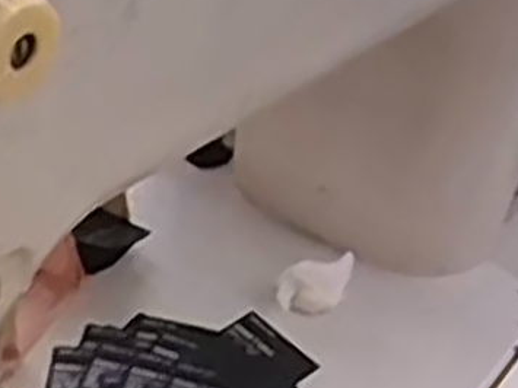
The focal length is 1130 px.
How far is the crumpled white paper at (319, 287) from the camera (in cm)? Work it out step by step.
Endpoints: (275, 293), (350, 278)
Actual size ≈ 2.8 cm
Size in the image = sqrt((350 - 275)^2 + (293 - 278)^2) = 76 px
Depth = focal length * actual size / size in the image = 1130 * 2.8 / 76 = 41.6 cm
